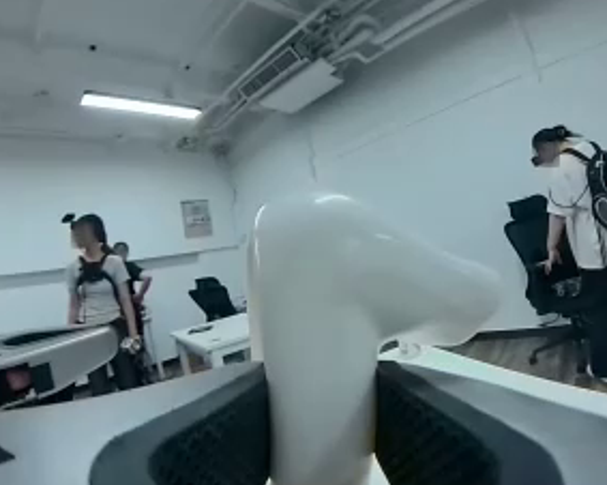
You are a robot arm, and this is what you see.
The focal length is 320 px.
### Guess how far the spot at (41, 303) is from the lens. Report lengths in m.
3.16 m

### Pick the farther one: the spot at (288, 95) or the spot at (419, 82).
the spot at (288, 95)

### How much distance separates the camera from the spot at (153, 80) in m?
3.27 m

### What's the depth to the spot at (530, 166) in m?
2.15 m

### depth from camera for the spot at (256, 78)
Report lengths in m.
3.03 m

### How far from the camera would you say the spot at (164, 217) is in m?
4.23 m

